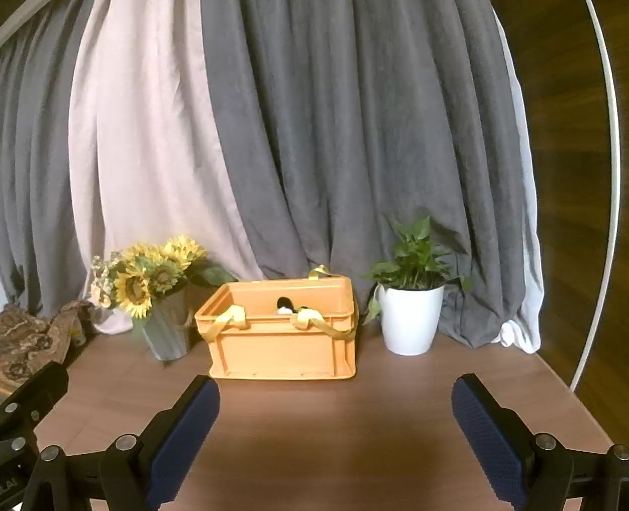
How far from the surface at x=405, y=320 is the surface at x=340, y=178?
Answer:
31.6 centimeters
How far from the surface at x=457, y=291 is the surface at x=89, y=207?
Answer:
99.9 centimeters
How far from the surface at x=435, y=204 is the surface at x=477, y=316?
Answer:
26.2 centimeters
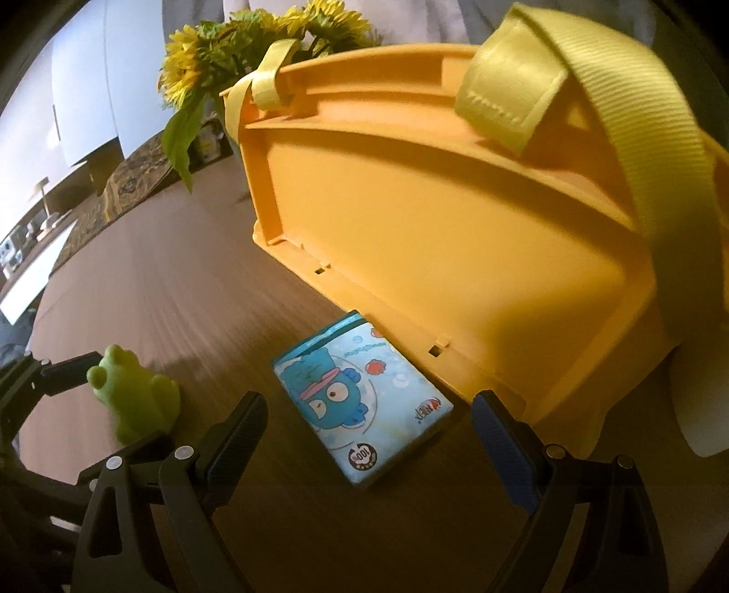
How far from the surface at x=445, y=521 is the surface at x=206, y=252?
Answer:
28.9 centimeters
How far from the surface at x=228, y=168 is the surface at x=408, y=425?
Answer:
54.7 centimeters
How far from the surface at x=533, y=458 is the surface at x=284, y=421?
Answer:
11.5 centimeters
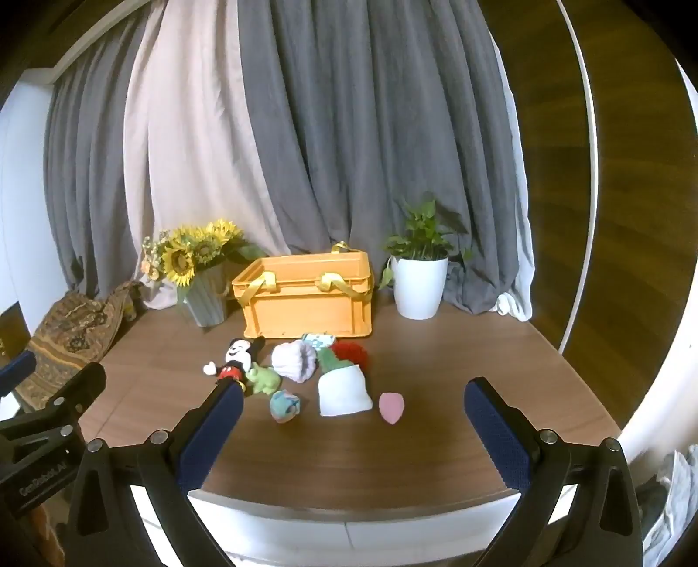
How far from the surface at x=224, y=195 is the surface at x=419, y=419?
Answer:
70.9 centimeters
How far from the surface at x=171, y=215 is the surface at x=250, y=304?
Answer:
41.3 centimeters
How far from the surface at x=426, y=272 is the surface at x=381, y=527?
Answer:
48.8 centimeters
